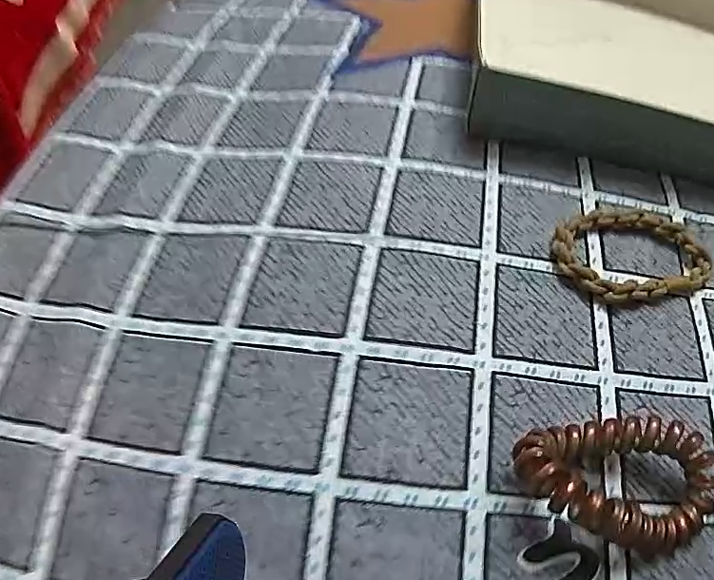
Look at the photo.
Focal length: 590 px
Determine the distance from point column 353, row 549 to point column 414, row 358. Answer in centimeters. Digits only.
5.9
Between point column 104, row 543 and point column 704, row 29, what's closest to the camera?
point column 104, row 543
I'd like the distance from the camera to point column 414, row 358. Answer in centimeters. Digits only.
17.0
Which is closer to where the photo was taken from, point column 353, row 549 or point column 259, row 407?
point column 353, row 549
Need depth of point column 646, row 336 from the camera. Answer in centimeters. Digits only.
17.7
Camera distance of point column 76, row 373? Answer in centimeters. Digits only.
16.8
